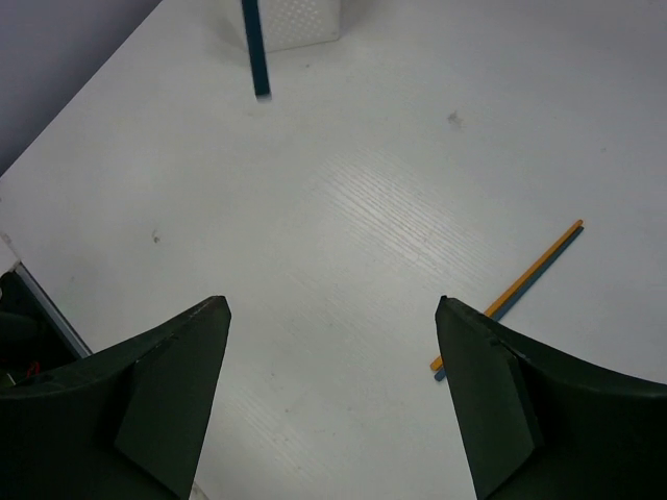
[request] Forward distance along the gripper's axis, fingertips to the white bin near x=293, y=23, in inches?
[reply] For the fingertips to be even with the white bin near x=293, y=23, the arm must advance 16.6 inches.
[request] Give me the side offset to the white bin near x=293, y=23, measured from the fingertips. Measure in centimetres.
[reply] Seen from the wrist camera, the white bin near x=293, y=23 is offset from the fingertips by 4.5 centimetres left.
